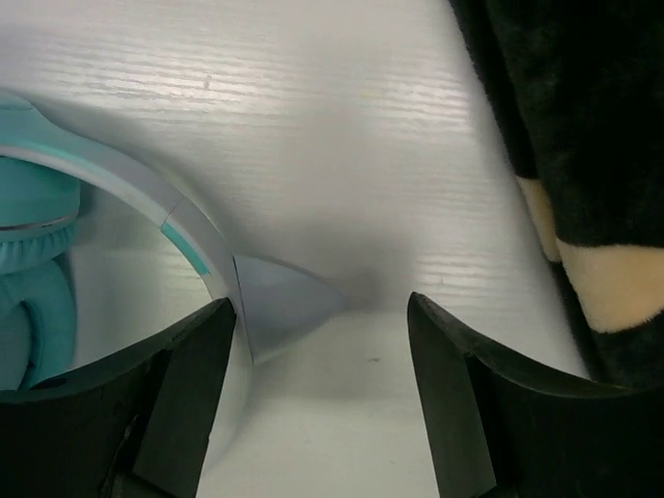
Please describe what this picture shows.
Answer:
The picture shows part of a teal and grey headset with a pointed, ear-like attachment lying on a pale surface, with a dark and beige plush fabric to the right and two black gripper fingers at the bottom.
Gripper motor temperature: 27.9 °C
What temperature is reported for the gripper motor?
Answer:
The reported gripper motor temperature is 27.9 °C.
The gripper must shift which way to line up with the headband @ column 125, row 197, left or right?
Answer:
Left.
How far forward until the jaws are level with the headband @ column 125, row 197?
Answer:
1.8 cm.
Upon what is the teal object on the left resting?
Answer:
On a pale surface with a wood-like grain
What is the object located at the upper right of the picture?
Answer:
A dark, plush fabric item with beige patches
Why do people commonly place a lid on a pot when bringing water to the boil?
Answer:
A lid retains heat, so the water boils more quickly.
